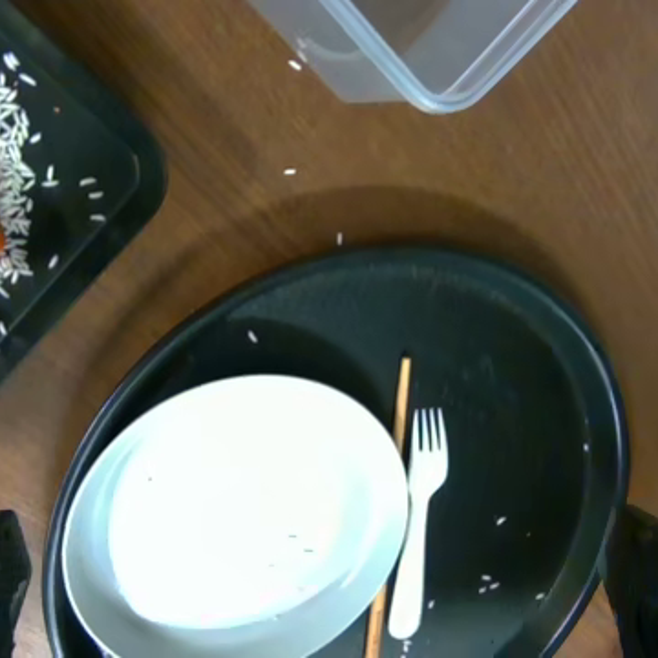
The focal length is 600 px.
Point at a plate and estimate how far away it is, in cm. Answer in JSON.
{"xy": [238, 510], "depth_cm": 33.3}
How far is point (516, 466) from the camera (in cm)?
39.0
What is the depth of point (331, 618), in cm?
35.6
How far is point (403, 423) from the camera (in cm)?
35.2
